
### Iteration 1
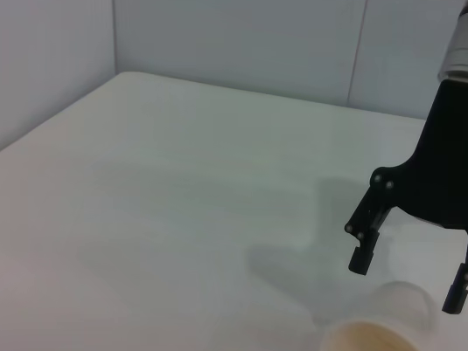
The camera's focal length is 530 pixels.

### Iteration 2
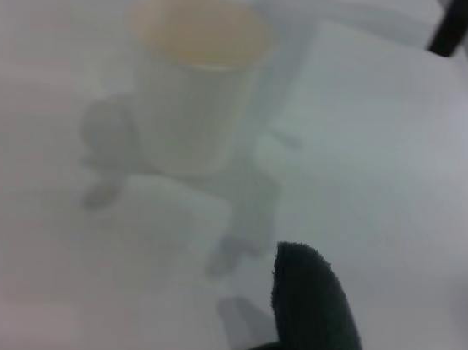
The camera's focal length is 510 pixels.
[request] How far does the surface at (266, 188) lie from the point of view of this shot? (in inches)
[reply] 11.6
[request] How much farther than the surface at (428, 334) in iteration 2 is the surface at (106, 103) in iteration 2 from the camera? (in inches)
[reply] 2.6
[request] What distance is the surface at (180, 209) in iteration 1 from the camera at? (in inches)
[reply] 21.2
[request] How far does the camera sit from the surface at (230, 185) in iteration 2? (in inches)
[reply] 11.4
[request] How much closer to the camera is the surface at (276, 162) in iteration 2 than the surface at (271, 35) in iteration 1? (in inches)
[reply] 19.9
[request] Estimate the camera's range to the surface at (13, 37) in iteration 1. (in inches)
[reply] 24.7
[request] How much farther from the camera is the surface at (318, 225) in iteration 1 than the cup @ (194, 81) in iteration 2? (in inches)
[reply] 12.4
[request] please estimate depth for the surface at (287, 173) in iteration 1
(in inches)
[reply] 24.8
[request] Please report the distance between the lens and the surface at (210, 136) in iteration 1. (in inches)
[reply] 27.7
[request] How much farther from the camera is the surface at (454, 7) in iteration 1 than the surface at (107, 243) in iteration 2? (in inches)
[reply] 19.5
